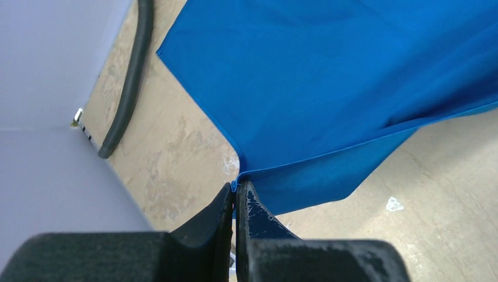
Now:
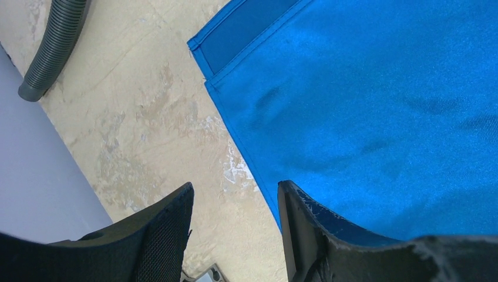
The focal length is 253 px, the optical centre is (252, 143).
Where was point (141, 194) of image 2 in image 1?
[175, 202]
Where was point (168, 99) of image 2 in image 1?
[185, 134]
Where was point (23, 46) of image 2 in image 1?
[100, 128]
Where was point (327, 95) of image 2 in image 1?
[264, 106]
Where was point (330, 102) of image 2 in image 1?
[267, 110]
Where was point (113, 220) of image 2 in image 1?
[159, 230]
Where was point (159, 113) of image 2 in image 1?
[181, 144]
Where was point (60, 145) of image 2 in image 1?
[120, 189]
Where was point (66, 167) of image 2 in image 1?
[124, 203]
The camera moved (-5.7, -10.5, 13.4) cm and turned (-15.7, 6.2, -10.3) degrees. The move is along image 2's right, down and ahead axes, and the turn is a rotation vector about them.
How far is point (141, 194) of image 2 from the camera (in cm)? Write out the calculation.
In image 1: (175, 202)
Lens distortion: small
Corrected for the turn = (175, 202) rotated by (15.7, -6.2, 10.3) degrees = (142, 115)
Parallax in y = 115 - 194 = -79 px
Pixels from centre = 115 - 143 = -28 px
Depth = (focal length * move down - pixels from centre * move ahead) / parallax = (253 * (-10.5) - (-28) * 13.4) / (-79) = (-2656.5 - (-375.2)) / (-79) = -2281.3 / (-79) = 28.9 cm
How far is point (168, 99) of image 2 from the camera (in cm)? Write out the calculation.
In image 1: (185, 134)
Lens distortion: small
Corrected for the turn = (185, 134) rotated by (15.7, -6.2, 10.3) degrees = (159, 45)
Parallax in y = 45 - 99 = -54 px
Pixels from centre = 45 - 143 = -98 px
Depth = (focal length * move down - pixels from centre * move ahead) / parallax = (253 * (-10.5) - (-98) * 13.4) / (-54) = (-2656.5 - (-1313.2)) / (-54) = -1343.3 / (-54) = 24.9 cm
